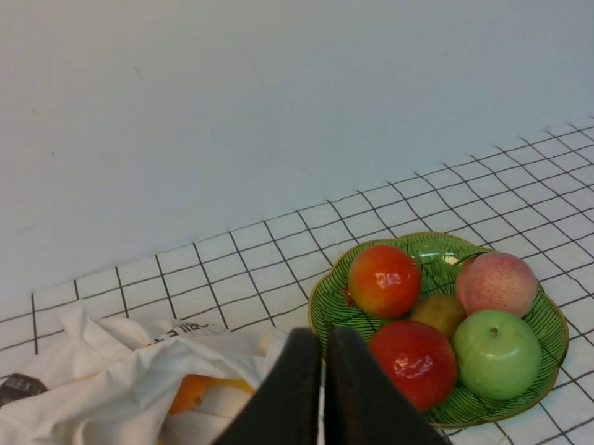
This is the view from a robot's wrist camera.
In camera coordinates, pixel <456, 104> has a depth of 30.7 in.
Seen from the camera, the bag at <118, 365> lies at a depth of 15.8 in.
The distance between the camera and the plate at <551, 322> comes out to 21.1 in.
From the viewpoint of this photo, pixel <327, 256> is 27.5 in away.
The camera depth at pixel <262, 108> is 25.7 in.
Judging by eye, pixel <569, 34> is 31.3 in from the camera.
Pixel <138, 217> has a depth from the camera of 26.3 in.
